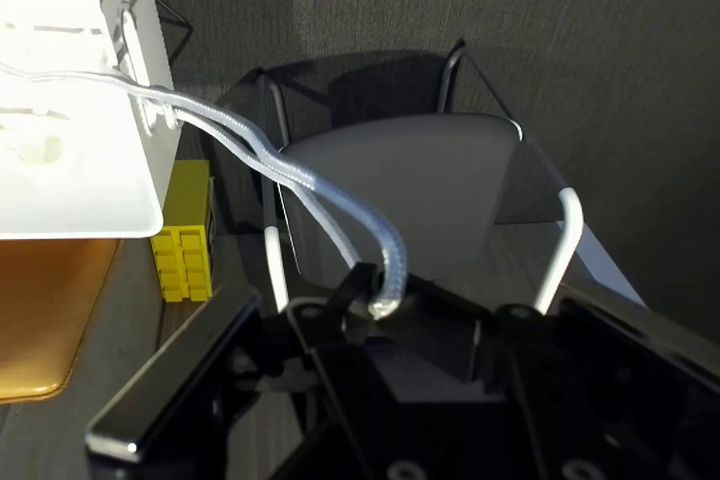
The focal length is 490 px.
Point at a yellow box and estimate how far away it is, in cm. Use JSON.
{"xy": [183, 227], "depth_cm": 127.6}
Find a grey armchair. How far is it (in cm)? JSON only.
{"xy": [400, 180], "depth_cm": 99.6}
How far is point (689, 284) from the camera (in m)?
1.939
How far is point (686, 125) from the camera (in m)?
1.451
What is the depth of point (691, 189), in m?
1.617
